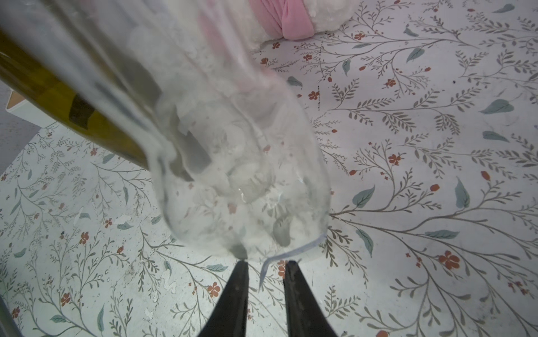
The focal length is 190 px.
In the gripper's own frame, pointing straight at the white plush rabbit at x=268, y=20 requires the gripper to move up.
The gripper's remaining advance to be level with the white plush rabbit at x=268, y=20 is 311 mm.
